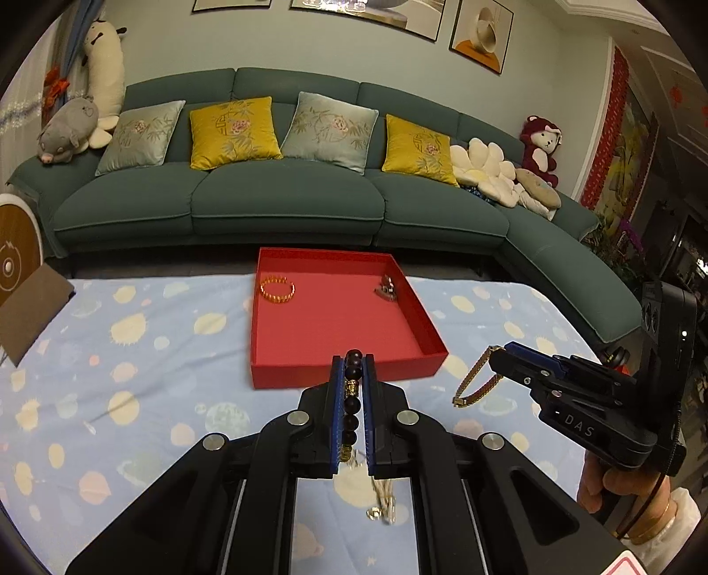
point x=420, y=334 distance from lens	16 in.
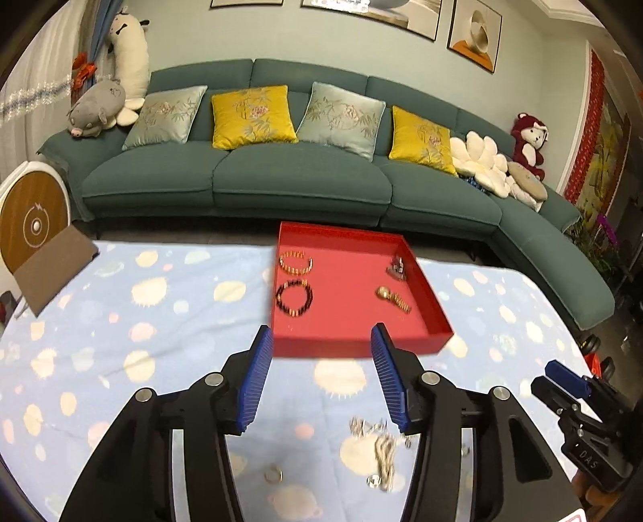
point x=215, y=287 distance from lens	14 in.
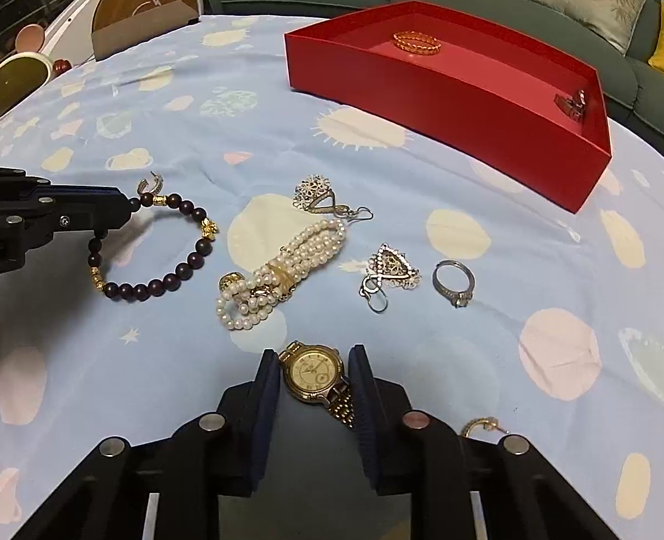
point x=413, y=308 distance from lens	6 in.
